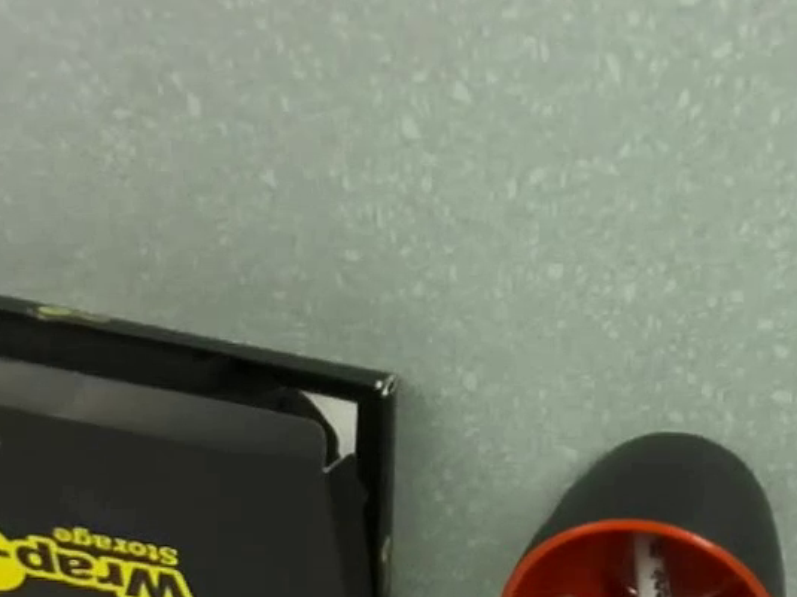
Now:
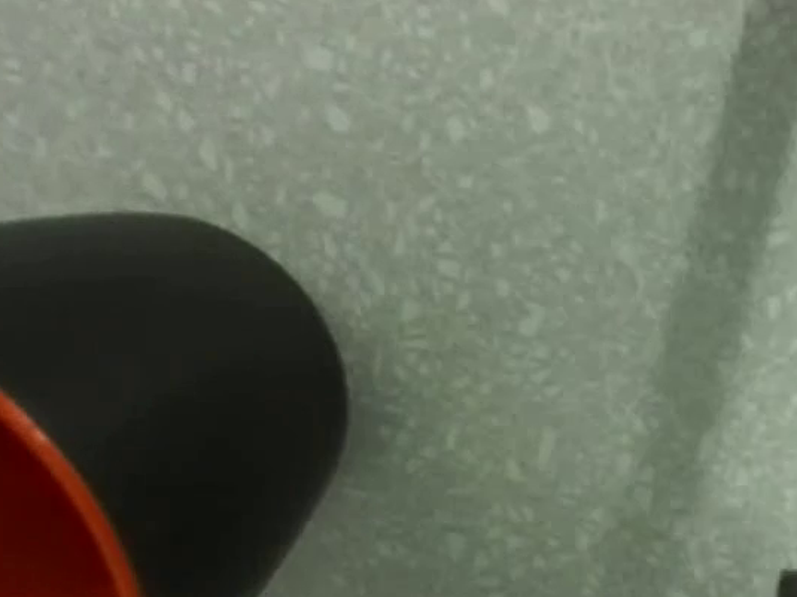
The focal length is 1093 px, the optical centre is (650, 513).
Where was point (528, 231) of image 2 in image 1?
out of view
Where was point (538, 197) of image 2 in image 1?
out of view
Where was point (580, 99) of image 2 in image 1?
out of view
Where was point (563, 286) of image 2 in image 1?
out of view
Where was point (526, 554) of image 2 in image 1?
out of view
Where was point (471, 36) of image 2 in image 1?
out of view
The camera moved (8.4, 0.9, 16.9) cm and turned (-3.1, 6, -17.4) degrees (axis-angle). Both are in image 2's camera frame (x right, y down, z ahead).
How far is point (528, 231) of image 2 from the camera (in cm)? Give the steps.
In image 1: out of view, so can't triangulate
Estimated depth ≈ 20.9 cm
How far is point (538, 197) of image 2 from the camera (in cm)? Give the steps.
In image 1: out of view, so can't triangulate
Estimated depth ≈ 20.5 cm
